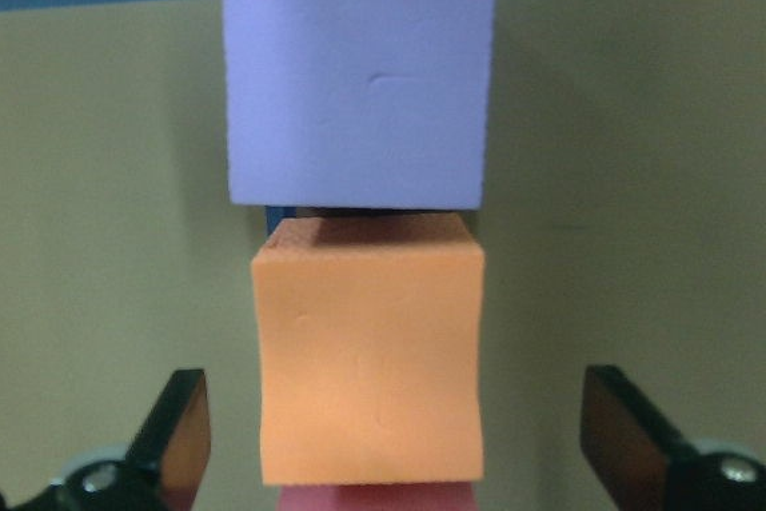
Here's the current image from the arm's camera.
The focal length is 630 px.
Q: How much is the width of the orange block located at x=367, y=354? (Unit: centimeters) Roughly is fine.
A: 5 cm
